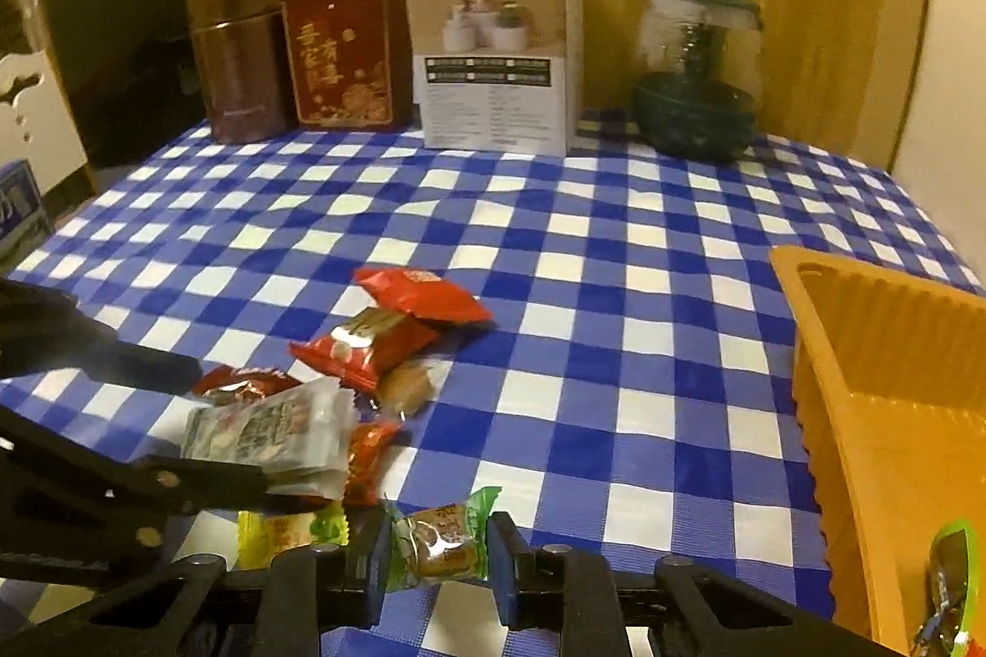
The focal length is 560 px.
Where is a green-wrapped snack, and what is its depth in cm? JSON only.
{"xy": [437, 542], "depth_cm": 14.0}
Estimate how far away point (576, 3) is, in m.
0.39
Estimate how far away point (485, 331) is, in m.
0.29
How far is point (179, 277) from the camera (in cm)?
35.3
